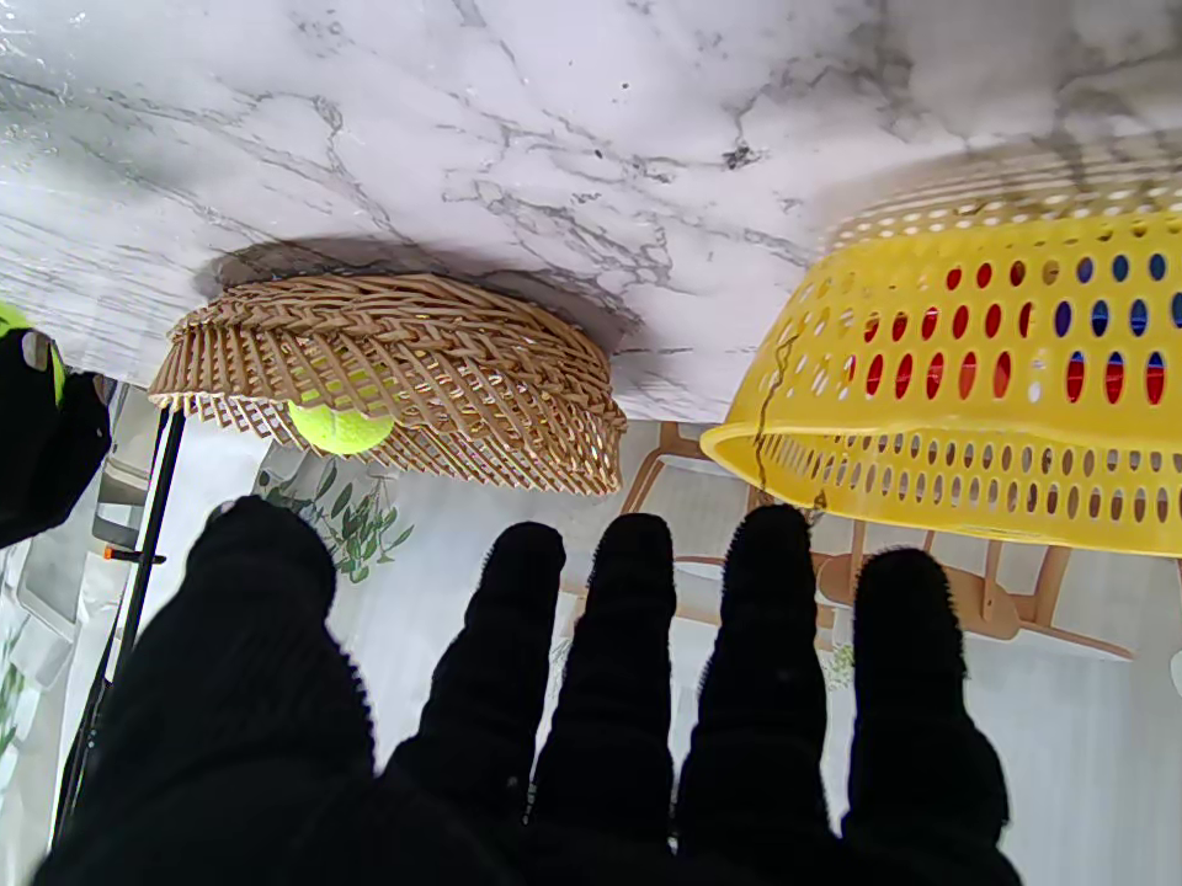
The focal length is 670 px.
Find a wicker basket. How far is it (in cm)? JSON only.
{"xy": [388, 371], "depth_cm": 27.8}
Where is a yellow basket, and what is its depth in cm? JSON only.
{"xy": [1053, 394], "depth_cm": 14.3}
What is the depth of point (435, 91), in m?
0.178
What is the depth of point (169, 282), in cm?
39.9
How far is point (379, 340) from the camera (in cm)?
28.1
